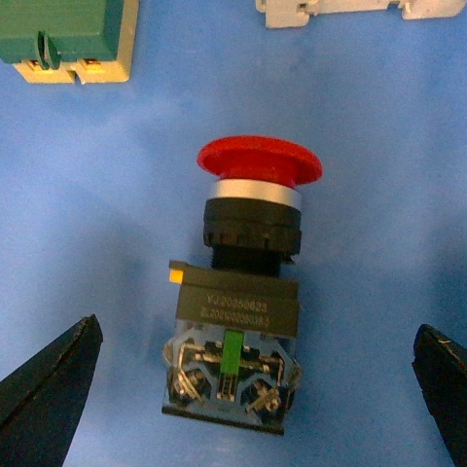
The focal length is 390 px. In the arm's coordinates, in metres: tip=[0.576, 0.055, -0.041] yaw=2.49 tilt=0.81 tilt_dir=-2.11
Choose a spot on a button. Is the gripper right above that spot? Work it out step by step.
Button: pixel (240, 293)
Spot straight below the gripper: (249, 321)
Offset right in the picture ≈ -0.003 m
Offset up in the picture ≈ 0.007 m
Picture right, in the arm's axes = (cos(yaw), sin(yaw)) = (cos(2.49), sin(2.49)) = (-0.795, 0.606)
Picture up, in the arm's axes = (-sin(yaw), cos(yaw)) = (-0.606, -0.795)
Move = offset right × picture right + offset up × picture up = -0.003 × (-0.795, 0.606) + 0.007 × (-0.606, -0.795) = (-0.002, -0.007) m
Goal = tip + move = (0.576, 0.055) + (-0.002, -0.007) = (0.574, 0.048) m
Length of the move = √((-0.002)² + (-0.007)²) = 0.007 m
Lined up (within 0.02 m)? 0.007 < 0.02, so yes
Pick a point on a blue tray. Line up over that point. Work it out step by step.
Blue tray: pixel (13, 224)
Spot straight below the gripper: (249, 321)
Offset right in the picture ≈ -0.091 m
Offset up in the picture ≈ 0.038 m
Picture right, in the arm's axes = (cos(yaw), sin(yaw)) = (cos(2.49), sin(2.49)) = (-0.795, 0.606)
Picture up, in the arm's axes = (-sin(yaw), cos(yaw)) = (-0.606, -0.795)
Move = offset right × picture right + offset up × picture up = -0.091 × (-0.795, 0.606) + 0.038 × (-0.606, -0.795) = (0.049, -0.085) m
Goal = tip + move = (0.576, 0.055) + (0.049, -0.085) = (0.625, -0.030) m
Length of the move = √(0.049² + (-0.085)²) = 0.098 m
Lined up before moving (within 0.02 m)? 0.098 ≥ 0.02, so no
